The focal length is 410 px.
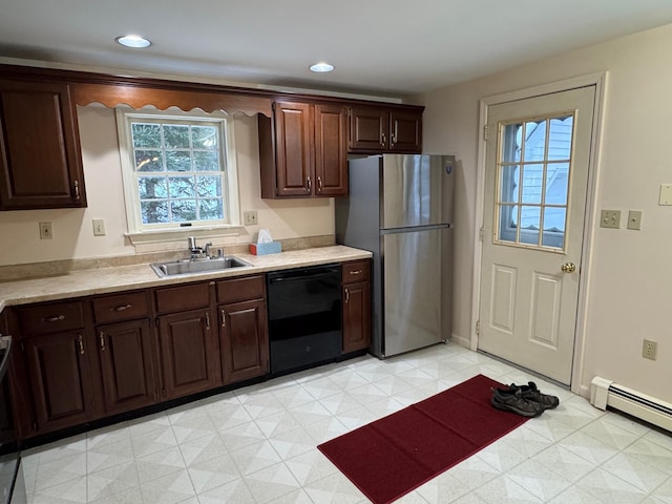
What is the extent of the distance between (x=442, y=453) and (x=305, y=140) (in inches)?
92.5

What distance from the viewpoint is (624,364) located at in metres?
2.55

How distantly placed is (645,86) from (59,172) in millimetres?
3423

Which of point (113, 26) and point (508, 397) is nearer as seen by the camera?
point (113, 26)

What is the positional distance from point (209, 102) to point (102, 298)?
147cm

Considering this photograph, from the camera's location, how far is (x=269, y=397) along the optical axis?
9.29 ft

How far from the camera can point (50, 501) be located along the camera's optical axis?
1.92 meters

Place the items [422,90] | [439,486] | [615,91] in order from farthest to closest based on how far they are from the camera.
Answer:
1. [422,90]
2. [615,91]
3. [439,486]

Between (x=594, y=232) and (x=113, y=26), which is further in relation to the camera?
(x=594, y=232)

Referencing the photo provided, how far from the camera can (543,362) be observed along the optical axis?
3.02 m

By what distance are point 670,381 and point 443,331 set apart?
1602 millimetres

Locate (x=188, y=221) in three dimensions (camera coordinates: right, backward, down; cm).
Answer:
(-115, -323, -24)

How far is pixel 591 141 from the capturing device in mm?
2580

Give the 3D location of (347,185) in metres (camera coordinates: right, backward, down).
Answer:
(0.09, -3.47, -0.56)

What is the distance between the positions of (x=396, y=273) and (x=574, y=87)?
1732mm

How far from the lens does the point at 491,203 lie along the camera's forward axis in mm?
3242

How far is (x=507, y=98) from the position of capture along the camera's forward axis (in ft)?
9.98

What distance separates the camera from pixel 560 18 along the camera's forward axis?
210 centimetres

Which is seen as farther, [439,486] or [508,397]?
[508,397]

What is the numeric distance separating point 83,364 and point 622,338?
10.6ft

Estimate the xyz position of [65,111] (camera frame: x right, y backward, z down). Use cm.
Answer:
(-160, -245, -83)

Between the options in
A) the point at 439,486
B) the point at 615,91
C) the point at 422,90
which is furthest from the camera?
the point at 422,90

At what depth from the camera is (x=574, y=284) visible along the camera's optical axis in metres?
2.76
